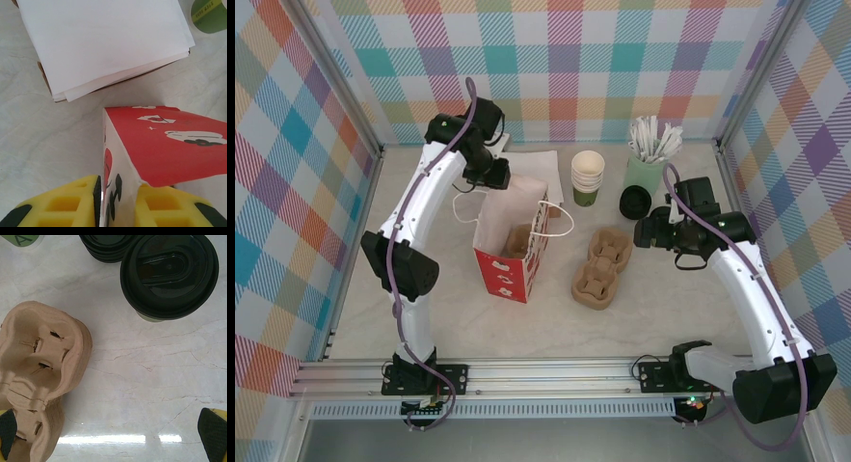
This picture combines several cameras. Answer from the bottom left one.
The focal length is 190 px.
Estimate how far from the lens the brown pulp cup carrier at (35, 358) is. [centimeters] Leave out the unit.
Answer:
25.1
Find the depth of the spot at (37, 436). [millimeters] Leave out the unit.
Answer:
216
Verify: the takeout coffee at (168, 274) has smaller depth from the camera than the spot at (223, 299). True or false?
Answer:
True.
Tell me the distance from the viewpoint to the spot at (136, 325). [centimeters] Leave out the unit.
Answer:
28.7
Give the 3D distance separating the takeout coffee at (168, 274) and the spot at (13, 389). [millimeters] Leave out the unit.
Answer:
206
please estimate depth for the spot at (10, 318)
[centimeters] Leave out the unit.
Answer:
21.7
